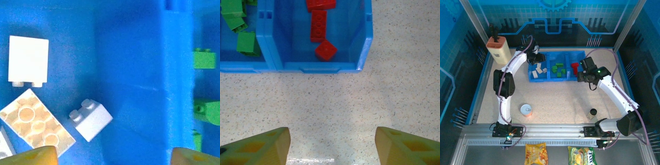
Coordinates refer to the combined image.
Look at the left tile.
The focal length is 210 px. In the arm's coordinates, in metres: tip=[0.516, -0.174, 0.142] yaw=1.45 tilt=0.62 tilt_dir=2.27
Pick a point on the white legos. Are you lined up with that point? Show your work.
White legos: at (37, 125)
Spot straight below the gripper: (59, 112)
Error right in the image ≈ -0.022 m
Error up in the image ≈ -0.006 m
Image right, in the arm's axes = (cos(yaw), sin(yaw)) = (cos(1.45), sin(1.45)) = (0.121, 0.993)
Image up, in the arm's axes = (-sin(yaw), cos(yaw)) = (-0.993, 0.121)
Move = error right × image right + error up × image up = -0.022 × (0.121, 0.993) + (-0.006) × (-0.993, 0.121) = (0.003, -0.023) m
Target = tip + move = (0.516, -0.174) + (0.003, -0.023) = (0.519, -0.197) m
Length of the move = √(0.003² + (-0.023)²) = 0.023 m
Lined up (within 0.02 m)? 0.023 ≥ 0.02, so no
